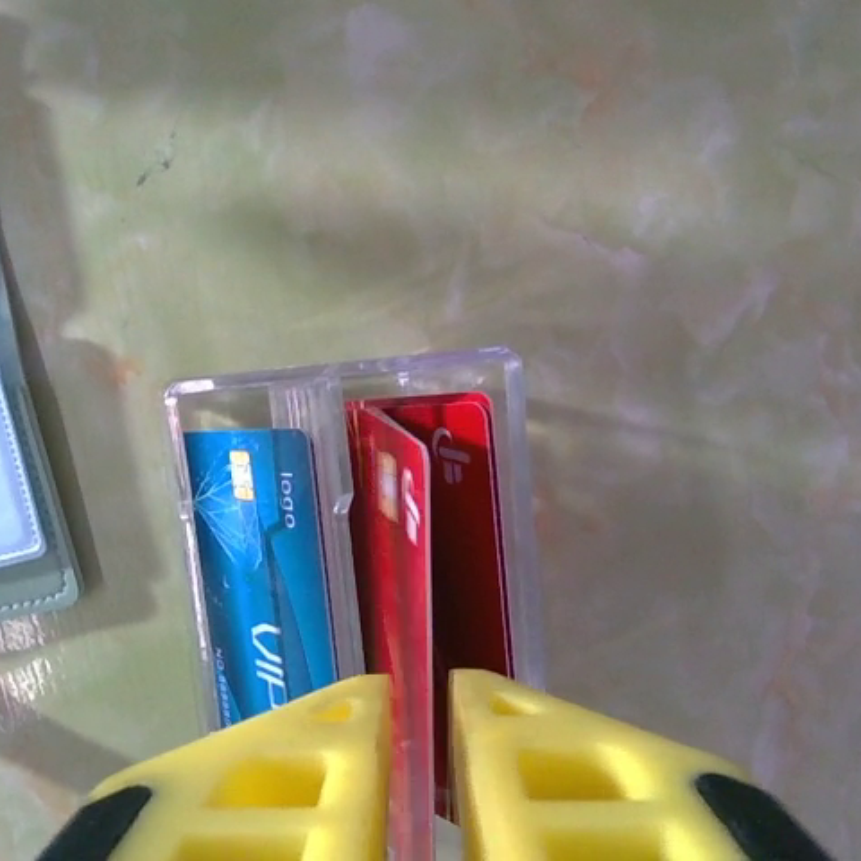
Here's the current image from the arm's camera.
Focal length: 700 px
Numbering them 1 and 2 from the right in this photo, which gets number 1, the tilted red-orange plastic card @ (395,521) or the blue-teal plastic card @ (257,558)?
The tilted red-orange plastic card.
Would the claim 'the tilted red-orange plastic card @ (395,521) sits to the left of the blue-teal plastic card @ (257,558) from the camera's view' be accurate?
No.
